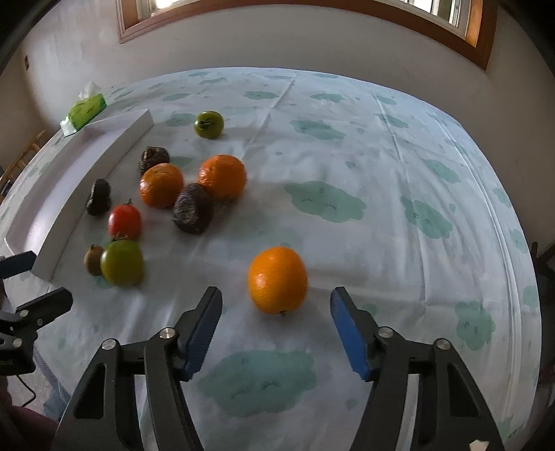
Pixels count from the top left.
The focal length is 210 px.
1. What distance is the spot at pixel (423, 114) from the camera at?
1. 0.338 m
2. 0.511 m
1. 0.338 m
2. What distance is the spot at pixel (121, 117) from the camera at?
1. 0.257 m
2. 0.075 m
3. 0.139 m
1. 0.257 m
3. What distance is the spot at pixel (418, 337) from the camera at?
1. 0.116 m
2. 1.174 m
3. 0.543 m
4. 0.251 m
1. 0.116 m
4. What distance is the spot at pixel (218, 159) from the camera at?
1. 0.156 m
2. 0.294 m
1. 0.156 m
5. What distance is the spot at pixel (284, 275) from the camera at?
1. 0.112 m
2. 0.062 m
1. 0.112 m
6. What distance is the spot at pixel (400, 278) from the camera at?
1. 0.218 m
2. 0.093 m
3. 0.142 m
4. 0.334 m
3. 0.142 m
